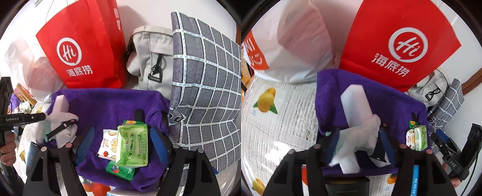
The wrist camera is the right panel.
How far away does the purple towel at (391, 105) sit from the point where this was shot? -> ~10.3 in
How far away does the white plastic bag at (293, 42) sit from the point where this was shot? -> ~3.0 in
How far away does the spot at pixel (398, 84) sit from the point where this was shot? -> ~9.7 in
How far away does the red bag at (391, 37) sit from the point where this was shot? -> ~5.1 in
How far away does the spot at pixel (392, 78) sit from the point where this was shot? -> ~9.0 in
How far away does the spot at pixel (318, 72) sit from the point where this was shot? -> ~6.6 in
